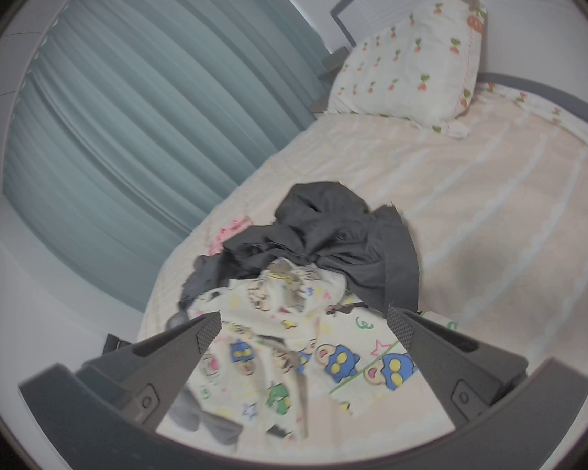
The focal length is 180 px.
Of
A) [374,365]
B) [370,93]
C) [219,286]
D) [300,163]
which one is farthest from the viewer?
[300,163]

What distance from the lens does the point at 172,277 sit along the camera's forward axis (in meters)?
0.85

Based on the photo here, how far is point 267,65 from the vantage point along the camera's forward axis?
33.21 inches

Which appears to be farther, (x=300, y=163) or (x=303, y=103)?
(x=303, y=103)

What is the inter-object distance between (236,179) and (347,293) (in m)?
1.22

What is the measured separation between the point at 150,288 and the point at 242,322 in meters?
2.18

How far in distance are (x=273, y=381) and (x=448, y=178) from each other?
394 millimetres

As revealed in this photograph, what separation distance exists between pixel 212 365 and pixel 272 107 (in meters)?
1.29

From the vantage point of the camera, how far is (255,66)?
2.714ft

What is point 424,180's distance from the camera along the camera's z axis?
241 millimetres

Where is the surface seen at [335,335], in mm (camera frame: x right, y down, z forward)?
(51, 127, 205)

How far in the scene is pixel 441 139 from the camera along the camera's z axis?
0.26 m

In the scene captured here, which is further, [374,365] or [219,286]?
[219,286]

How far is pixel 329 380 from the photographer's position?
174 mm

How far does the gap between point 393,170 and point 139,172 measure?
5.027 ft

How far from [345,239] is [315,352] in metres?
0.15

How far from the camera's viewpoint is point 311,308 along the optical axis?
210mm

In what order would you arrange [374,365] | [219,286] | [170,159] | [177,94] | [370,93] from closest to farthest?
1. [374,365]
2. [219,286]
3. [370,93]
4. [177,94]
5. [170,159]

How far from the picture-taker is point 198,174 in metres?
1.15

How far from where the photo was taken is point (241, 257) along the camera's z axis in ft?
0.96

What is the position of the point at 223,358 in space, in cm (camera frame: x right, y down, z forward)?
(-10.2, 18.0, 22.1)

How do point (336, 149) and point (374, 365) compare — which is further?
point (336, 149)

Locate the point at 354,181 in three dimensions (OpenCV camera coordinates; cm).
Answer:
(12.7, -11.2, 35.1)
